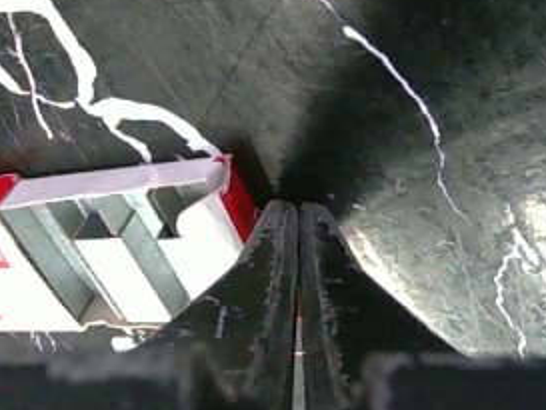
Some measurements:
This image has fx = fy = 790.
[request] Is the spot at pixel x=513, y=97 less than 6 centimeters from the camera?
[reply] no
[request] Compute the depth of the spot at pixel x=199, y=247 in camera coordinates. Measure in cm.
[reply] 15.5 centimeters
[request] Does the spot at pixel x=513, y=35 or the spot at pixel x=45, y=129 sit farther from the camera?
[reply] the spot at pixel x=45, y=129
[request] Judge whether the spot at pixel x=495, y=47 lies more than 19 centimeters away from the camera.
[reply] no
